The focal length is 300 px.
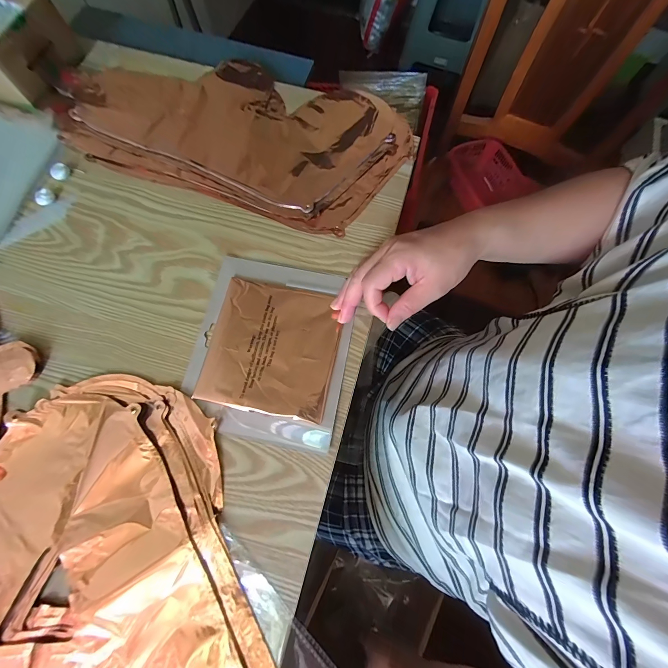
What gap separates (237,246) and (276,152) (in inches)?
5.80

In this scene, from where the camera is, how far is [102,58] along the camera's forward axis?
454 mm

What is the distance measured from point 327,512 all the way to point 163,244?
1.457 ft

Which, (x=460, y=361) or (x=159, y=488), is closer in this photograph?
(x=159, y=488)

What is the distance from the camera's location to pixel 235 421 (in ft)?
1.00

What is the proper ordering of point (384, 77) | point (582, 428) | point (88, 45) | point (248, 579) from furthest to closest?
point (384, 77) > point (88, 45) > point (248, 579) > point (582, 428)

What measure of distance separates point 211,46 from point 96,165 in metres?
0.29

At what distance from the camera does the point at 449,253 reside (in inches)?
10.23

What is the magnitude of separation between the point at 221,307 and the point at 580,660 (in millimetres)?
367

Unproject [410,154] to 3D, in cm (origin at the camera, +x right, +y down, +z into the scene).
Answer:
(10.4, -24.4, 40.7)

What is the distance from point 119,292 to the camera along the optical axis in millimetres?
348

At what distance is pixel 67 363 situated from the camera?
325 mm

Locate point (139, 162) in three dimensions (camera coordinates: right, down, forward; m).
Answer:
(-0.257, -0.226, 0.397)

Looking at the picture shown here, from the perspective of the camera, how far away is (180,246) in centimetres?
36.6

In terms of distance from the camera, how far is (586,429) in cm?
18.8

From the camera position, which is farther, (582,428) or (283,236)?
(283,236)

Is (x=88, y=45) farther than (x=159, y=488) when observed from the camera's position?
Yes

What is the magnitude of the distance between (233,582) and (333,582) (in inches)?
24.39

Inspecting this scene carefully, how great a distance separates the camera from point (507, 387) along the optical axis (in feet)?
0.82

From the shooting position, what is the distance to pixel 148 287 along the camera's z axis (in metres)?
0.35

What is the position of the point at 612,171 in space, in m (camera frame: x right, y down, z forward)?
(0.269, -0.157, 0.290)

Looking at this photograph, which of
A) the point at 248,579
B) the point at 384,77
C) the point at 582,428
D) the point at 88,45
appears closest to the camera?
the point at 582,428

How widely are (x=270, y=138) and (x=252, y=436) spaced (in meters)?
0.39
